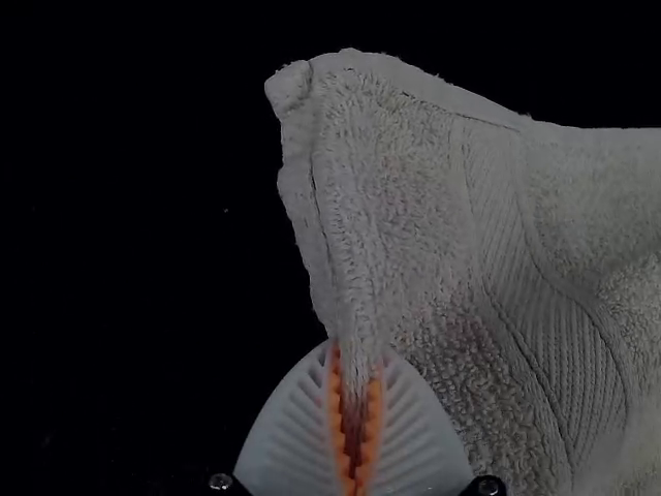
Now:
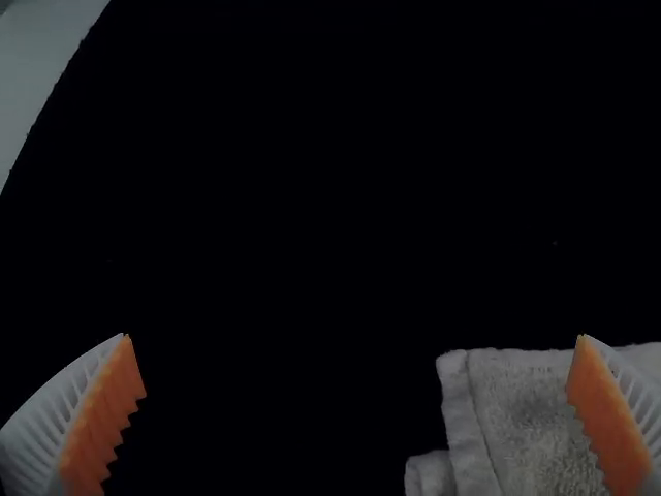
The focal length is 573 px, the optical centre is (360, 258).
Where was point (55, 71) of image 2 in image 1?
out of view
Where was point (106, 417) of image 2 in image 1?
on the gripper
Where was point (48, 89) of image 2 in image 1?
out of view
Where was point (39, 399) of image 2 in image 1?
on the gripper
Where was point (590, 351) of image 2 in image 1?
on the gripper
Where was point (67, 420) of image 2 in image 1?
on the gripper
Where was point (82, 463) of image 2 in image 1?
on the gripper
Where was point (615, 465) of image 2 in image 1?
on the gripper
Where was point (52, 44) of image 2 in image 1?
out of view
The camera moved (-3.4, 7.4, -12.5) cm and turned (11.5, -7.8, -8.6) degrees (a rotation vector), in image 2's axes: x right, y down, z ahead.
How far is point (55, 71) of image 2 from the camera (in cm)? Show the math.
In image 1: out of view, so can't triangulate
Depth by eye ≈ 39.8 cm
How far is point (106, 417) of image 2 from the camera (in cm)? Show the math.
In image 1: it moves with the camera, so can't triangulate
Depth by eye ≈ 10.3 cm
